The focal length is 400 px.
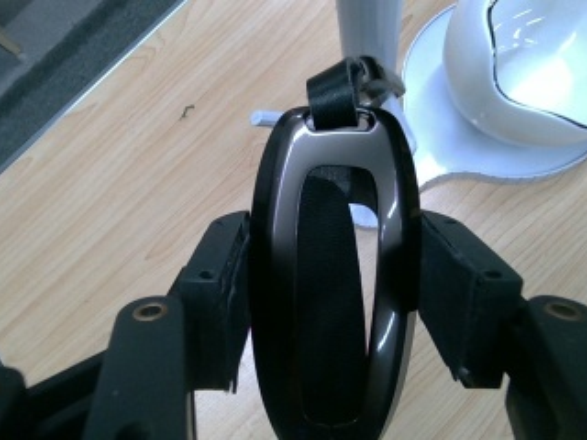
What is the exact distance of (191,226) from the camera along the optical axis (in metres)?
0.351

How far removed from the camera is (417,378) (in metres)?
0.294

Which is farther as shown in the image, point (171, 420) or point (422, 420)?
point (422, 420)

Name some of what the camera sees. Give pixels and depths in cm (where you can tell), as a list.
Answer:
- white bowl (573, 63): 30.0 cm
- glossy dark oval ring (329, 275)
- black strap (334, 90): 9.4 cm

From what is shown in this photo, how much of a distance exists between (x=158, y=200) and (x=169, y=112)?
8.8cm

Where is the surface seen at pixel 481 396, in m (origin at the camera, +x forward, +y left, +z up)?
(0.284, -0.135, -0.127)

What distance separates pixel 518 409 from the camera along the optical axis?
0.223 feet

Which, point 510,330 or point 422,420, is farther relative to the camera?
point 422,420

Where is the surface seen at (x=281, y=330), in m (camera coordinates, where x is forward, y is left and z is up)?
(0.097, 0.003, -0.027)

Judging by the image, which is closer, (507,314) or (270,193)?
(507,314)

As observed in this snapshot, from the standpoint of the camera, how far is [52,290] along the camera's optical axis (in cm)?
36.0

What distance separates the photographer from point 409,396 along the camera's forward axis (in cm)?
29.2

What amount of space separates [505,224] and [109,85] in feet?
1.274

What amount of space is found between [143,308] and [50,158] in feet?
1.293

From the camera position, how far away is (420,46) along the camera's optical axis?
0.340m

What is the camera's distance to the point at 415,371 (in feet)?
0.969

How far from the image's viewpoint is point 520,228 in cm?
30.5

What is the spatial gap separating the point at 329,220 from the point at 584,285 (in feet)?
0.920
